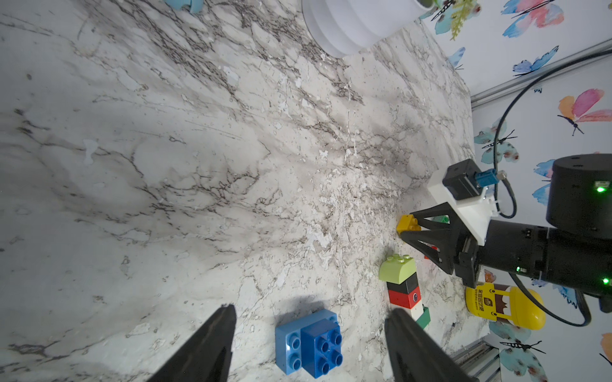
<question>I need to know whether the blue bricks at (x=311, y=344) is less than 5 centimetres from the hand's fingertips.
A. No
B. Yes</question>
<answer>A</answer>
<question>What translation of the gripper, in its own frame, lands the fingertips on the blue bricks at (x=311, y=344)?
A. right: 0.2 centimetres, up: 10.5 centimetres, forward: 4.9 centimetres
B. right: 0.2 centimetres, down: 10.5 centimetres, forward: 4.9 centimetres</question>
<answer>B</answer>
